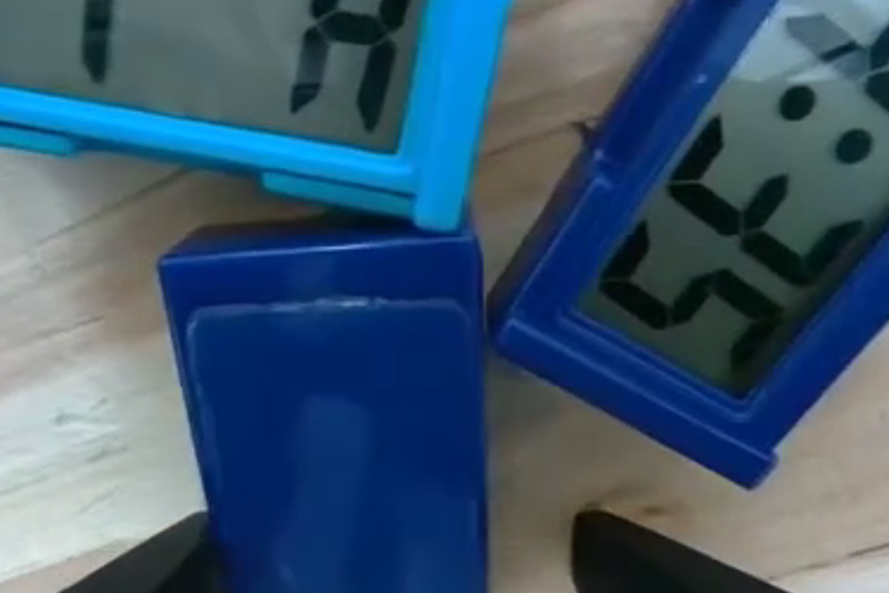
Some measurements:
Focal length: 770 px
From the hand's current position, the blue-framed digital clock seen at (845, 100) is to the right.
